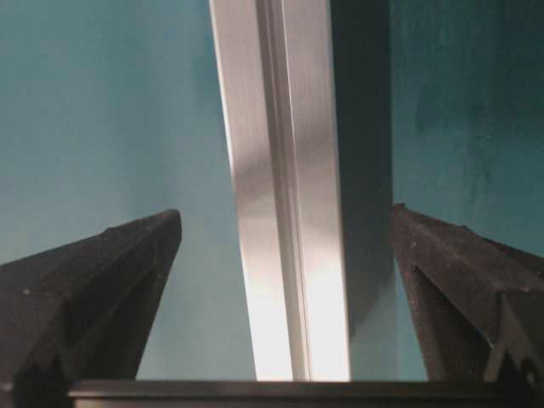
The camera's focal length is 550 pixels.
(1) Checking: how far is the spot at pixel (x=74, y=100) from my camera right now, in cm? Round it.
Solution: 20 cm
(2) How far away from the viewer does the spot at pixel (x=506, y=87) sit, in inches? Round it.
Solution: 7 in
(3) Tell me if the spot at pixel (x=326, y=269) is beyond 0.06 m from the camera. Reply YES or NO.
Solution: YES
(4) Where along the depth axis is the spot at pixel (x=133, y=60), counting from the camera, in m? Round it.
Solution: 0.19 m
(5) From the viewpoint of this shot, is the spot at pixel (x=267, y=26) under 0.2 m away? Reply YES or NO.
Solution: YES
